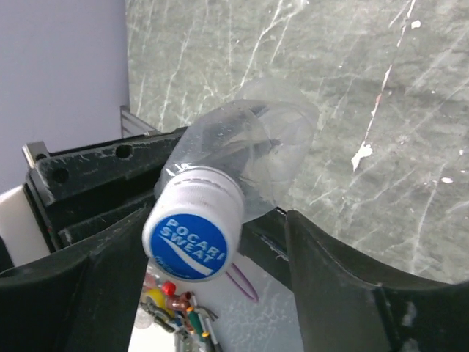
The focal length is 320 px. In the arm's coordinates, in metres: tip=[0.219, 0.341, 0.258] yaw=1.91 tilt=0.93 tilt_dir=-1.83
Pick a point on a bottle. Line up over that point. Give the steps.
Bottle: pixel (230, 170)
Where the gripper would land: (416, 126)
Error right in the image ≈ 0.015 m (measured parallel to the ground, though from here the point appears left of the landing spot)
Error up in the image ≈ 0.029 m (measured parallel to the ground, though from here the point appears below the landing spot)
Image right, in the arm's axes = (cos(yaw), sin(yaw)) = (cos(1.91), sin(1.91)) = (-0.333, 0.943)
Image up, in the arm's axes = (-sin(yaw), cos(yaw)) = (-0.943, -0.333)
Move = error right × image right + error up × image up = 0.015 × (-0.333, 0.943) + 0.029 × (-0.943, -0.333) = (-0.032, 0.004) m
New position = tip + move = (0.219, 0.341) + (-0.032, 0.004) = (0.187, 0.345) m
Distance to move = √((-0.032)² + 0.004²) = 0.032 m
Lined up before moving (within 0.02 m)? 0.032 ≥ 0.02, so no
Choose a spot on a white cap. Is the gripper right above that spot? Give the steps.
White cap: pixel (193, 224)
Where the gripper would land: (416, 126)
Error right in the image ≈ 0.033 m (measured parallel to the ground, though from here the point appears left of the landing spot)
Error up in the image ≈ 0.024 m (measured parallel to the ground, though from here the point appears below the landing spot)
Image right, in the arm's axes = (cos(yaw), sin(yaw)) = (cos(1.91), sin(1.91)) = (-0.333, 0.943)
Image up, in the arm's axes = (-sin(yaw), cos(yaw)) = (-0.943, -0.333)
Move = error right × image right + error up × image up = 0.033 × (-0.333, 0.943) + 0.024 × (-0.943, -0.333) = (-0.034, 0.023) m
New position = tip + move = (0.219, 0.341) + (-0.034, 0.023) = (0.185, 0.364) m
Distance to move = √((-0.034)² + 0.023²) = 0.041 m
Lined up (within 0.02 m)? 0.041 ≥ 0.02, so no
